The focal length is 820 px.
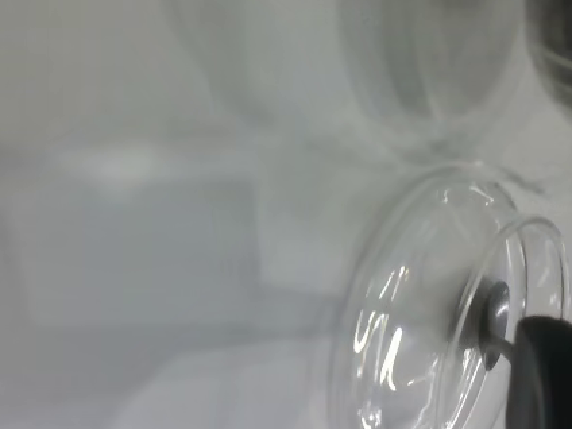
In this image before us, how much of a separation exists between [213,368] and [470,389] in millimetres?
113

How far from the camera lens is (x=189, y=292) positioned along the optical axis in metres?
0.15

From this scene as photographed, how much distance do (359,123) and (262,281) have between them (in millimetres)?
43

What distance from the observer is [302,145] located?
169 mm

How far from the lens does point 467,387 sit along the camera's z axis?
0.25m

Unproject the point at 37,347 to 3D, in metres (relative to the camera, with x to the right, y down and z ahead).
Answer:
(-0.038, 0.020, 0.128)

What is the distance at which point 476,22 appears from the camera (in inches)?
8.50

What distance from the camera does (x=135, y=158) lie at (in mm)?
136

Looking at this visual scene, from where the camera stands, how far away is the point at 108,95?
0.13m

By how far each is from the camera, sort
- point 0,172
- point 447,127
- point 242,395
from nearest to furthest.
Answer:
point 0,172 < point 242,395 < point 447,127

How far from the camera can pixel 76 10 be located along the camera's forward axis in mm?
123

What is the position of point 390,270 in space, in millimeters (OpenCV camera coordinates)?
(26, 14, 204)

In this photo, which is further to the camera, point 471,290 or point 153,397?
point 471,290

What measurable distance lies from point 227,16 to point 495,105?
4.35 inches

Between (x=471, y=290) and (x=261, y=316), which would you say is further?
(x=471, y=290)

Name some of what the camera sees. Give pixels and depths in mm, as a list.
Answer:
- spoon [490,321]: 252 mm
- lid [404,370]: 217 mm

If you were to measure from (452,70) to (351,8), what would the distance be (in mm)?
47

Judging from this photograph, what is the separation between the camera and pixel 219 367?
16.1 centimetres
